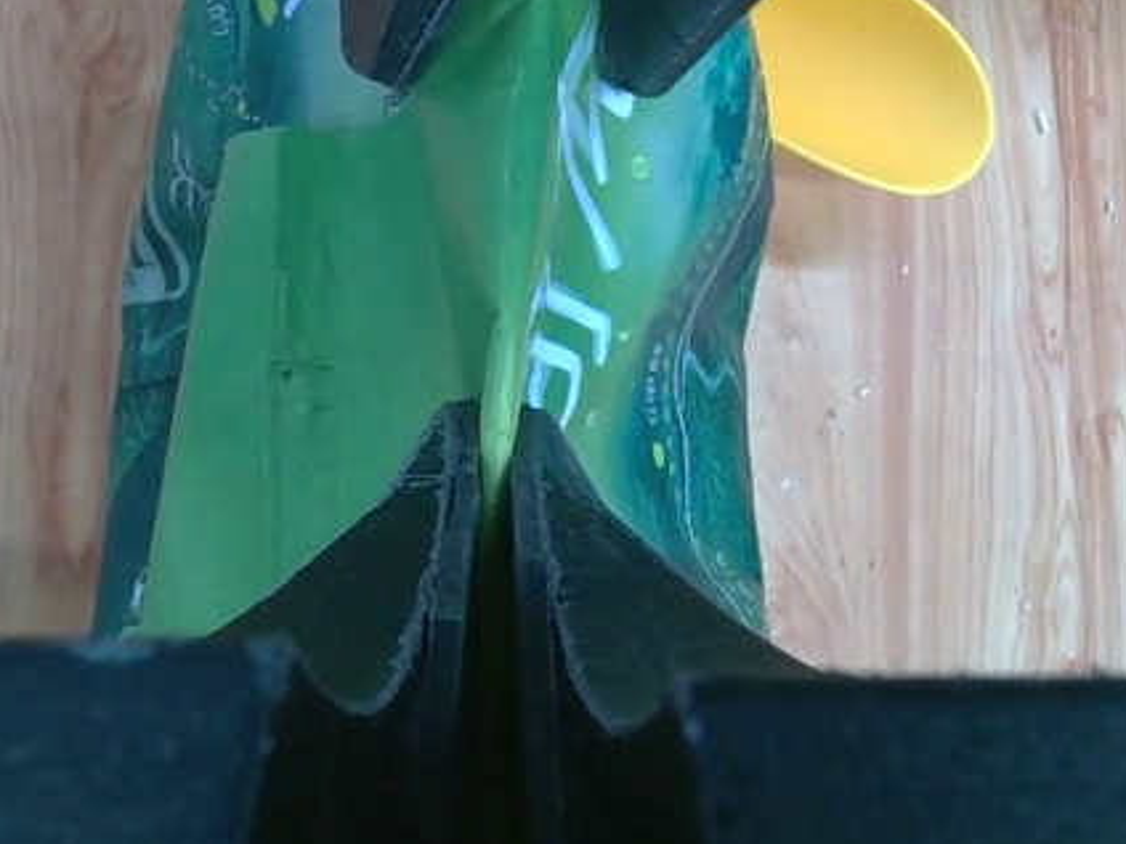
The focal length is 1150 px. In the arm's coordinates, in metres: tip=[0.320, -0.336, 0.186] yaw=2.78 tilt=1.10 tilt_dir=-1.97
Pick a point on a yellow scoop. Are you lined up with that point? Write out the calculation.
Yellow scoop: pixel (877, 88)
Where the gripper would land if lowered vertically: (440, 489)
Gap right in the picture ≈ 0.112 m
Gap up in the picture ≈ 0.105 m
Picture right, in the arm's axes = (cos(yaw), sin(yaw)) = (cos(2.78), sin(2.78)) = (-0.935, 0.354)
Picture up, in the arm's axes = (-sin(yaw), cos(yaw)) = (-0.354, -0.935)
Move = gap right · picture right + gap up · picture up = 0.112 · (-0.935, 0.354) + 0.105 · (-0.354, -0.935) = (-0.142, -0.059) m
Goal = tip + move = (0.320, -0.336) + (-0.142, -0.059) = (0.178, -0.395) m
Distance to move = √((-0.142)² + (-0.059)²) = 0.154 m
Lined up (within 0.02 m)? 0.154 ≥ 0.02, so no
